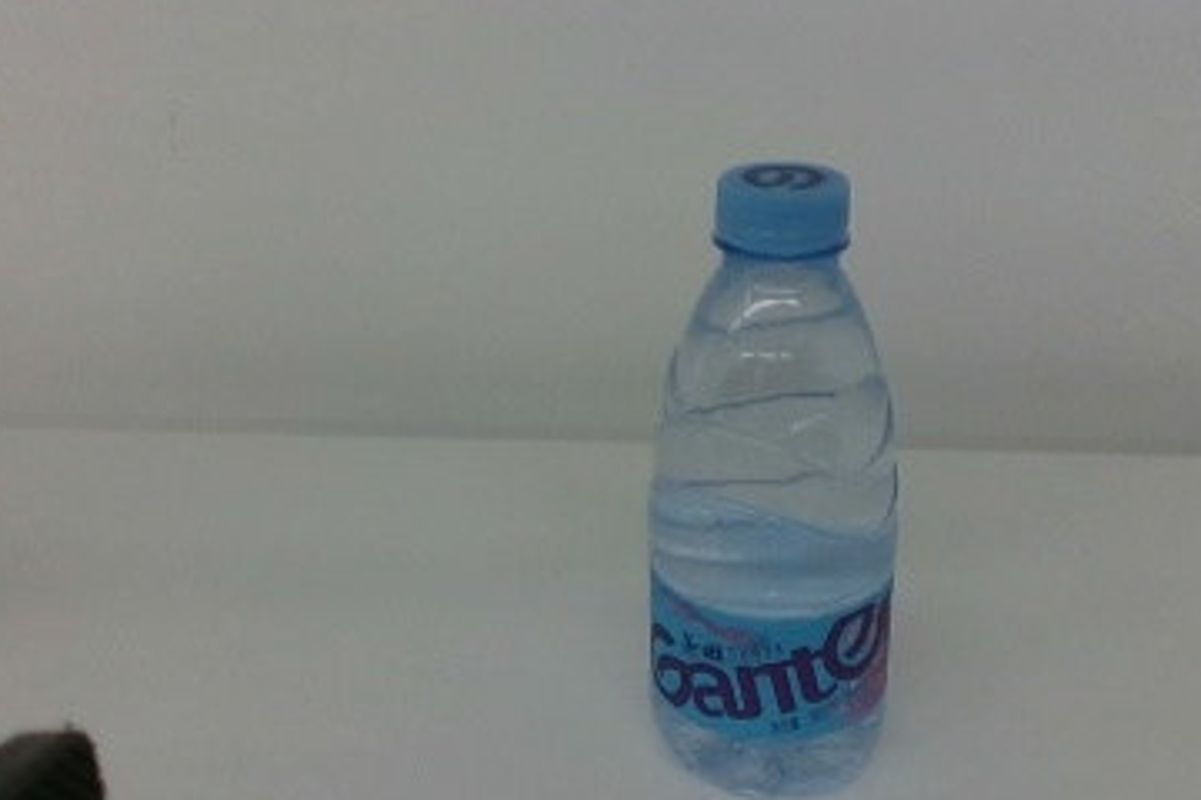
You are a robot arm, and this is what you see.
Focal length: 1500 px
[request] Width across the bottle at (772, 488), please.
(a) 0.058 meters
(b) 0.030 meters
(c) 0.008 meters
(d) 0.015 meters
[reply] a
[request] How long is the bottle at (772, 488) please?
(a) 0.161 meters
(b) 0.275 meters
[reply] a
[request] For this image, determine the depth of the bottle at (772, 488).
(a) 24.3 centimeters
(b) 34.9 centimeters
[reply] b
